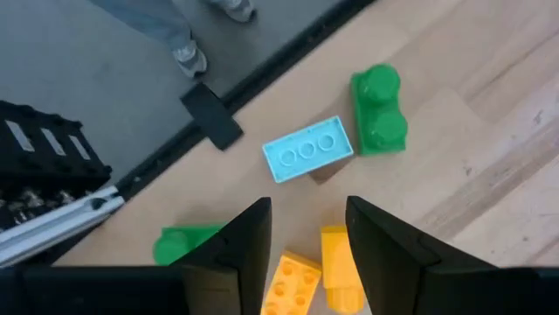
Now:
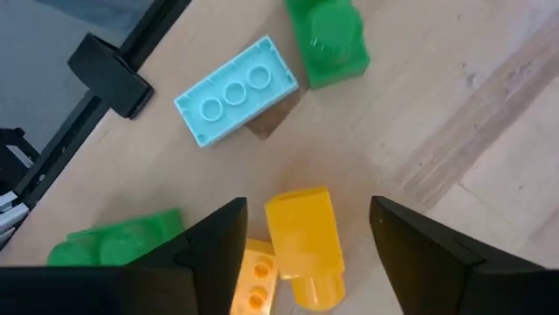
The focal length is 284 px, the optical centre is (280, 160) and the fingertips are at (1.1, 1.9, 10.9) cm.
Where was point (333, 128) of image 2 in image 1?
[370, 186]
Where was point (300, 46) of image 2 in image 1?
[360, 129]
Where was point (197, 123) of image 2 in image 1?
[276, 165]
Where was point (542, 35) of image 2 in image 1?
[518, 152]
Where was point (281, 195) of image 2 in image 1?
[328, 227]
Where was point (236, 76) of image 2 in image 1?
[310, 138]
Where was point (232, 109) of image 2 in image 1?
[303, 161]
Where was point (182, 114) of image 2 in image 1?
[267, 157]
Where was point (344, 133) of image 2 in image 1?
[377, 191]
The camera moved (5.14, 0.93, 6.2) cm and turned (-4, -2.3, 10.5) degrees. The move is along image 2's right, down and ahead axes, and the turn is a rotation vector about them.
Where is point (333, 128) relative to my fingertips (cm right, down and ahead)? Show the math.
In image 1: (370, 186)
Lens distortion: small
Corrected for the turn = (370, 186) rotated by (4, 2.3, -10.5) degrees = (384, 148)
Parallax in x = 384 − 333 = 51 px
Pixels from centre = 384 − 280 = 104 px
Depth = (focal length × move right − pixels from centre × move ahead) ÷ parallax = (284 × 5.14 − 104 × 6.2) ÷ 51 = (1459.76 − 644.8) ÷ 51 = 814.96 ÷ 51 = 16.0 cm
Right of the camera = (x − centre x) × depth ÷ focal length = (333 − 280) × 16.0 ÷ 284 = 3.0 cm
Down from the camera = (y − centre y) × depth ÷ focal length = (128 − 160) × 16.0 ÷ 284 = -1.8 cm
Offset = (right, down, depth) − fingertips = (3.0, -1.8, 16.0) − (1.1, 1.9, 10.9) = (1.9, -3.7, 5.1) cm
Between the fingers? no
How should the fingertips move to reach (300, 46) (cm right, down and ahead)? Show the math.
In image 1: (360, 129)
Lens distortion: small
Corrected for the turn = (360, 129) rotated by (4, 2.3, -10.5) degrees = (364, 93)
Parallax in x = 364 − 300 = 64 px
Pixels from centre = 364 − 280 = 84 px
Depth = (focal length × move right − pixels from centre × move ahead) ÷ parallax = (284 × 5.14 − 84 × 6.2) ÷ 64 = (1459.76 − 520.8) ÷ 64 = 938.96 ÷ 64 = 14.7 cm
Right of the camera = (x − centre x) × depth ÷ focal length = (300 − 280) × 14.7 ÷ 284 = 1.0 cm
Down from the camera = (y − centre y) × depth ÷ focal length = (46 − 160) × 14.7 ÷ 284 = -5.9 cm
Offset = (right, down, depth) − fingertips = (1.0, -5.9, 14.7) − (1.1, 1.9, 10.9) = (-0.1, -7.8, 3.8) cm
Between the fingers? no
